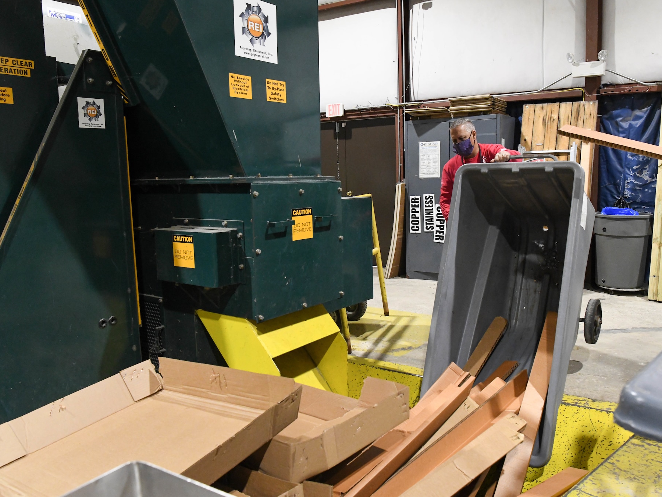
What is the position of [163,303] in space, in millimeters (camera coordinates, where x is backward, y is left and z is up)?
(-2307, 723, -238)

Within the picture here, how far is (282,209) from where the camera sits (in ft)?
6.83

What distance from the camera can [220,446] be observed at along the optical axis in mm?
1409

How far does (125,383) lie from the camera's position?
5.84 feet

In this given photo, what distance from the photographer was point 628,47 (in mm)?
5428

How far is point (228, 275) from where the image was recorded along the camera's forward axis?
2.02 metres

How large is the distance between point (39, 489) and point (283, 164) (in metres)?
1.40

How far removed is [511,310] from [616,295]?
3.10 metres

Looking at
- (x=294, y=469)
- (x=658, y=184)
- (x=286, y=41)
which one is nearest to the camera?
(x=294, y=469)

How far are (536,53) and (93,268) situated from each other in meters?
5.36

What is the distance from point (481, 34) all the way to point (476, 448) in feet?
18.2

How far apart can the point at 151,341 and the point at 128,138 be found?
895mm

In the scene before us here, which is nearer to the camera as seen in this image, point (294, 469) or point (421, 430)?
point (294, 469)

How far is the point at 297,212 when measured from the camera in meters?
2.14

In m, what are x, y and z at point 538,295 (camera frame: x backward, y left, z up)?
(-2.72, -1.04, -0.24)

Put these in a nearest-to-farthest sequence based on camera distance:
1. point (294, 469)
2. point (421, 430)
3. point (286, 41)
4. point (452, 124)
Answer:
1. point (294, 469)
2. point (421, 430)
3. point (286, 41)
4. point (452, 124)

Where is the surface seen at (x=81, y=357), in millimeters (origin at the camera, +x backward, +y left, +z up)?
(-2110, 990, -433)

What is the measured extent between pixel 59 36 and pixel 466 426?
2.27 m

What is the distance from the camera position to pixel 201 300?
86.7 inches

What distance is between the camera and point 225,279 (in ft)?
6.61

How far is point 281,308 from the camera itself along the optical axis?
2.13 meters

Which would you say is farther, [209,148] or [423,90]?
[423,90]
